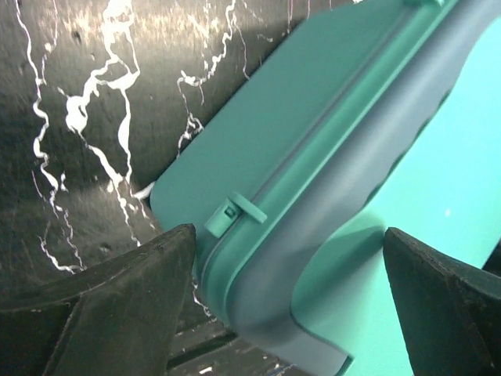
The lateral shift required before the jaws line up with the small teal latch near column 237, row 205 is 2 centimetres to the left.
